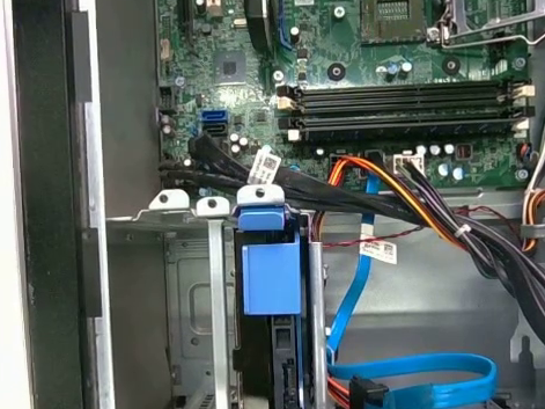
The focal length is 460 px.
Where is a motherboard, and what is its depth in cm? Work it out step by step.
Pixel: (316, 66)
Edges: (160, 80), (529, 80)
Apparent size = 529 − 160 = 369 px
Physical size ≈ 24.3 cm
Depth = focal length × physical size ÷ apparent size = 460 × 24.3 ÷ 369 = 30.3 cm
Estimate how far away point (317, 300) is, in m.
0.181
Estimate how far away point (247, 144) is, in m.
0.303
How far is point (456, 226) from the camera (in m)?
0.247
